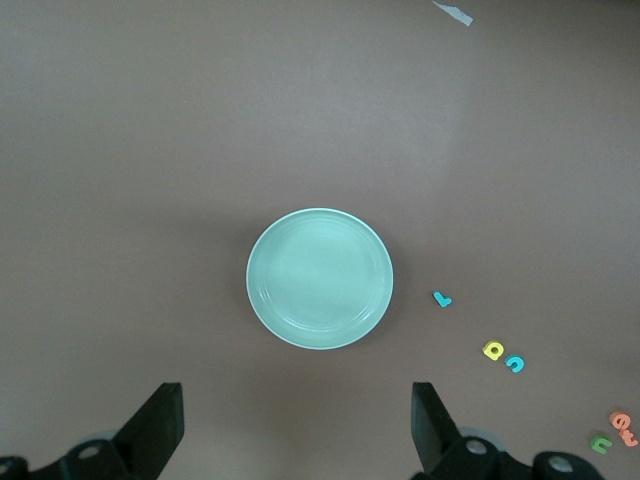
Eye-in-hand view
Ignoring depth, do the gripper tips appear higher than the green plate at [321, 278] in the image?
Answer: No.
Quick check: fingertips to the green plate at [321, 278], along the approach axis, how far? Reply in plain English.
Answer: The along-axis distance from the fingertips to the green plate at [321, 278] works out to 380 millimeters.
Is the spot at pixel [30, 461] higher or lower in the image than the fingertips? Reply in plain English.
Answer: In the image, the spot at pixel [30, 461] appears lower than the fingertips.
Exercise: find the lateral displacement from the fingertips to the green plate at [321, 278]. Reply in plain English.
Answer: Compared with the fingertips, the green plate at [321, 278] sits off to the side by 7 millimeters to the right.
